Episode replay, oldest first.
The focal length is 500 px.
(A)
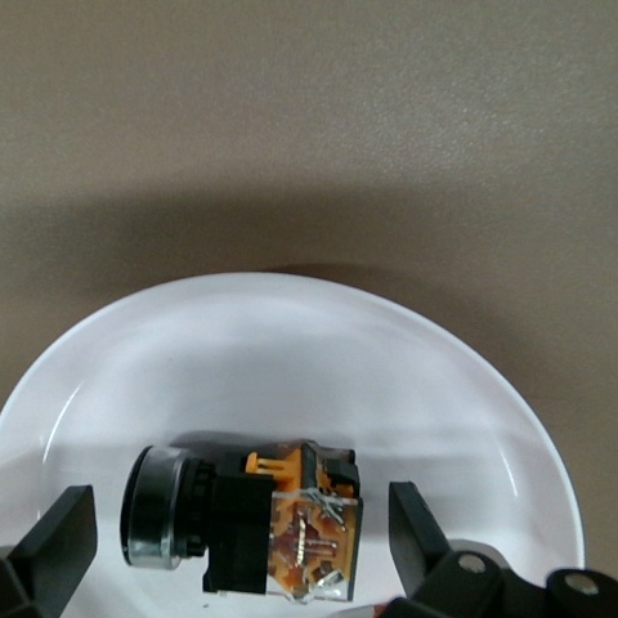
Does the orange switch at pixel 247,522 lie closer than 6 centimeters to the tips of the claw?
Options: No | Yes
Yes
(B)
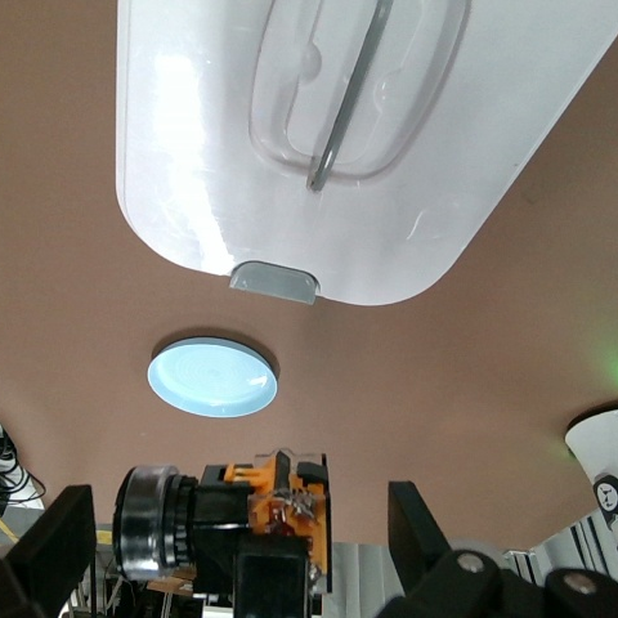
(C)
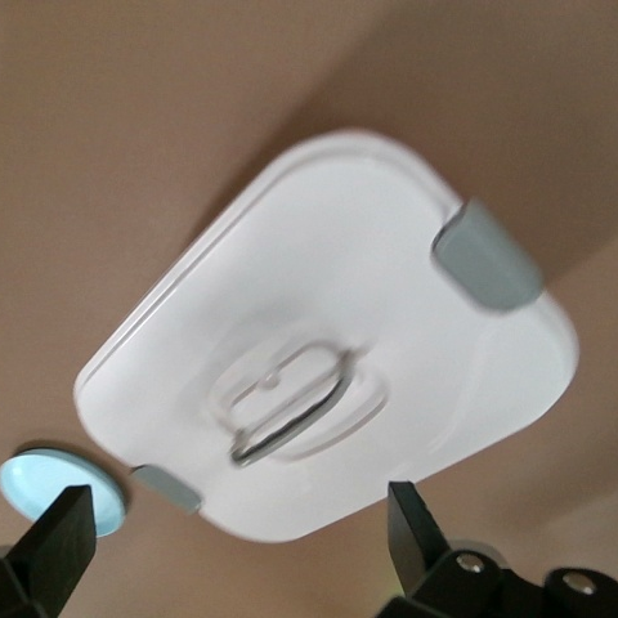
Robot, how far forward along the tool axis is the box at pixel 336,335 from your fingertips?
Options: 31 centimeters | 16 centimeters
16 centimeters
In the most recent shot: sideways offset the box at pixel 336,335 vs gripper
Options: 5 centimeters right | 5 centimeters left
5 centimeters right
